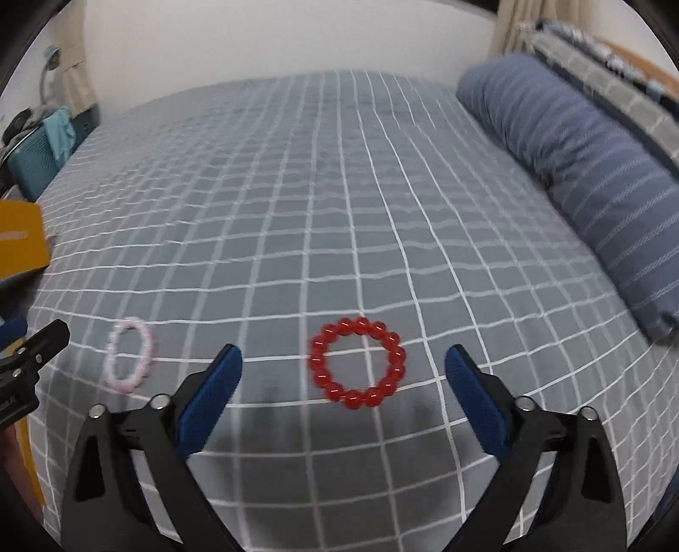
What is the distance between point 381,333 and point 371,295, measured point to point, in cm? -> 4.1 centimetres
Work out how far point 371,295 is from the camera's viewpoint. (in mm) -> 227 millimetres
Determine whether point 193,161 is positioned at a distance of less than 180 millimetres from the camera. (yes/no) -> No
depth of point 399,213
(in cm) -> 31.6 centimetres
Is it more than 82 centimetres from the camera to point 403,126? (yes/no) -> No
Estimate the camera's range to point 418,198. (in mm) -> 342 millimetres
